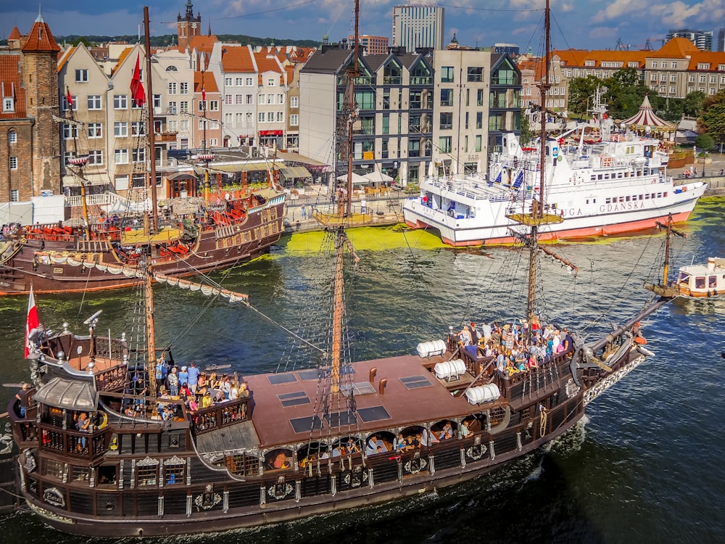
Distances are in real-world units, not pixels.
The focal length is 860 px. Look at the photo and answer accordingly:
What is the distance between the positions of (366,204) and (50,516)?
4874 centimetres

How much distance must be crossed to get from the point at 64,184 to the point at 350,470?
43.7 m

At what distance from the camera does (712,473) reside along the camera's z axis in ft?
109

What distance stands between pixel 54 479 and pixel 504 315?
28577 mm

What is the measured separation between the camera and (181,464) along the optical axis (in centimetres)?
2808

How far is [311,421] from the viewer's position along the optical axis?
30328mm

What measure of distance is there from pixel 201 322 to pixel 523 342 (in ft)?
62.7

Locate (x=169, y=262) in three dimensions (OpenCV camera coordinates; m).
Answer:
(-12.40, -0.63, 55.25)

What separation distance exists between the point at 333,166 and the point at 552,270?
90.2 ft

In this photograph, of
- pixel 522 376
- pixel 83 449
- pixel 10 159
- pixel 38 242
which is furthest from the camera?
pixel 10 159

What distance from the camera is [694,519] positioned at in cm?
3041

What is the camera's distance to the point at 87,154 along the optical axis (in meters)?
66.9

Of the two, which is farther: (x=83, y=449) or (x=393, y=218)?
(x=393, y=218)

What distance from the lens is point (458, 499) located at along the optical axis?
3162 centimetres

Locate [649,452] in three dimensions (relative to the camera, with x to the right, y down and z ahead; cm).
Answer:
(1163, 729, 3484)

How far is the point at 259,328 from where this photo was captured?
153ft

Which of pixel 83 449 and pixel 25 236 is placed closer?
pixel 83 449

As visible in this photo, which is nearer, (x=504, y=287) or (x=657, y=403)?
(x=657, y=403)

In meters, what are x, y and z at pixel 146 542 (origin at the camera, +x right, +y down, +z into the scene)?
(-7.07, 8.85, 28.20)

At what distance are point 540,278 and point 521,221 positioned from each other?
16.6 meters

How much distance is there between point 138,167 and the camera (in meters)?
68.8

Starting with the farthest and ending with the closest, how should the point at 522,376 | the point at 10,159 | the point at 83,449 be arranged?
the point at 10,159 → the point at 522,376 → the point at 83,449

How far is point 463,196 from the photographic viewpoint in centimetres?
6762
